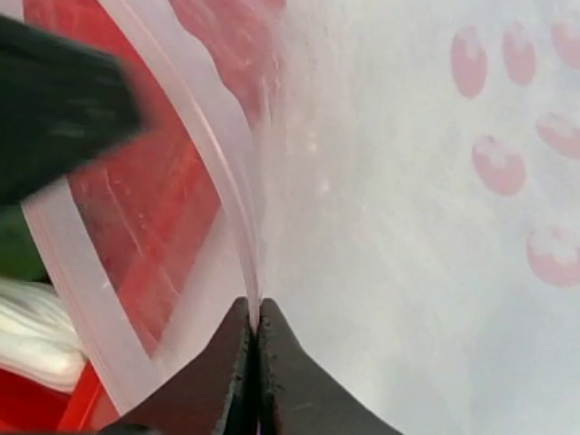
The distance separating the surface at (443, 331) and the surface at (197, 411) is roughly 30 cm.
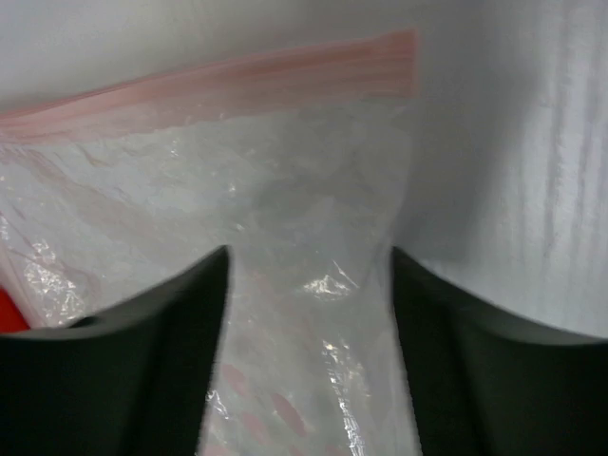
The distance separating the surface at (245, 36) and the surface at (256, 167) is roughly 5 cm.
